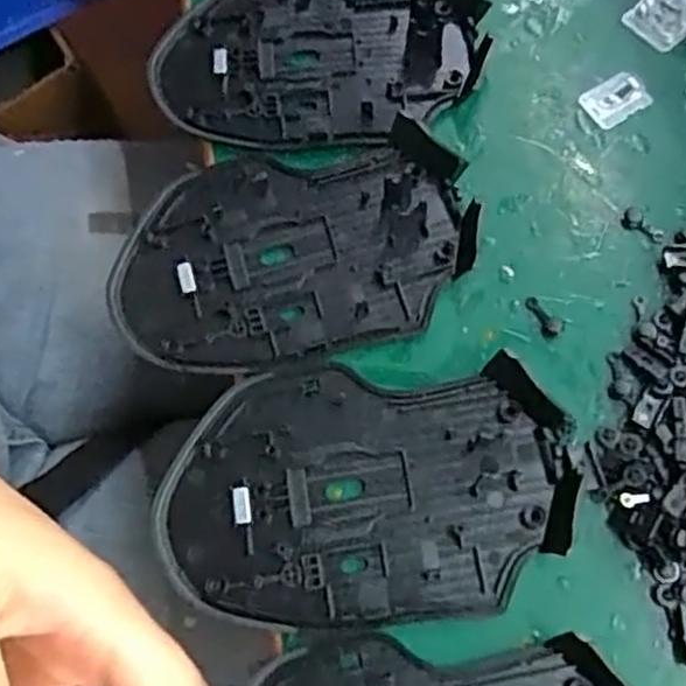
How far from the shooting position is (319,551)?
0.220m

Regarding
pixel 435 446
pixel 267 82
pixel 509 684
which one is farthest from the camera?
pixel 267 82

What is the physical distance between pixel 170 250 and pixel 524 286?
11.4cm

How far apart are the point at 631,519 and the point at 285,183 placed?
0.150 metres

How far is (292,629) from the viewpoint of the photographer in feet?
0.698

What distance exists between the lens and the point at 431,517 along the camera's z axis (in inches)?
8.73

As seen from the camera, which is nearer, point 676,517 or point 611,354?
point 676,517

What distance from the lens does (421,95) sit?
267 millimetres

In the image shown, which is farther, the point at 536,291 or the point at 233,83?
the point at 233,83

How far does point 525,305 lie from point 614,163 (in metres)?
0.061

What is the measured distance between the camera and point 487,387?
0.748 feet

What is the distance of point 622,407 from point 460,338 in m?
0.052

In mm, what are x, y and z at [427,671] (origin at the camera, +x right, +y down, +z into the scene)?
(23, 87, 208)

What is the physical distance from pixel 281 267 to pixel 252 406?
46 mm

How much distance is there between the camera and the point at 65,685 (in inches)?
8.61

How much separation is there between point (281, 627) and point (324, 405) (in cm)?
6.3

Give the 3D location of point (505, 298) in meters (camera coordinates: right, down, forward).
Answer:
(0.052, -0.014, 0.243)

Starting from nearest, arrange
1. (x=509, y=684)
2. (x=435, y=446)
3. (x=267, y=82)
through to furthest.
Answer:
(x=509, y=684)
(x=435, y=446)
(x=267, y=82)

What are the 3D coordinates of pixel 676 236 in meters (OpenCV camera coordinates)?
(0.106, -0.034, 0.242)

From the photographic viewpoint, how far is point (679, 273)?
23.7 cm

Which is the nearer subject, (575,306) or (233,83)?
(575,306)

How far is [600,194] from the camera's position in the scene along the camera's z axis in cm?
25.1

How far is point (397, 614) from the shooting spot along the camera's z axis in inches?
8.39
